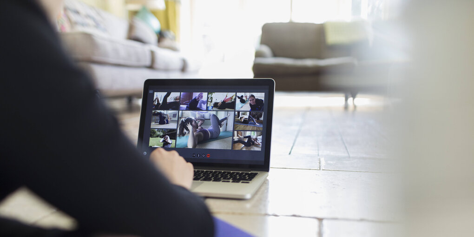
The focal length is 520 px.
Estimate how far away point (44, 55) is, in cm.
64.9
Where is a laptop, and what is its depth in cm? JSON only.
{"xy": [212, 131], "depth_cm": 129.9}
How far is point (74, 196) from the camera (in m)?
0.675
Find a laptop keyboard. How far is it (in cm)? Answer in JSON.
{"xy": [223, 176], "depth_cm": 122.1}
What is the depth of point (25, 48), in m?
0.645
